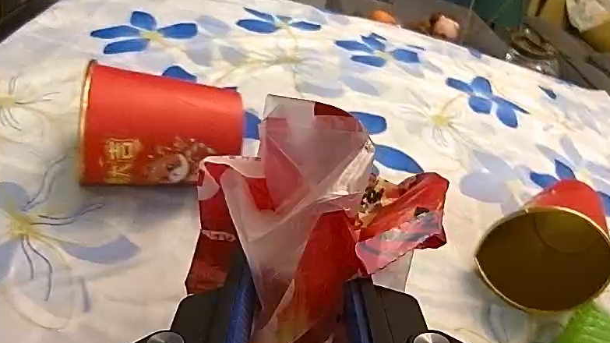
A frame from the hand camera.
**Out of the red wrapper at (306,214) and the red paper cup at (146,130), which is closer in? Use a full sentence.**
Of the red wrapper at (306,214) and the red paper cup at (146,130), the shallower in depth is the red wrapper.

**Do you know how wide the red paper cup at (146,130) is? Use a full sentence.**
Side to side, the width of the red paper cup at (146,130) is about 0.054 meters.

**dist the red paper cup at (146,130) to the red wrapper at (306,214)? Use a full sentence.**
The vector from the red paper cup at (146,130) to the red wrapper at (306,214) has a length of 0.139 meters.

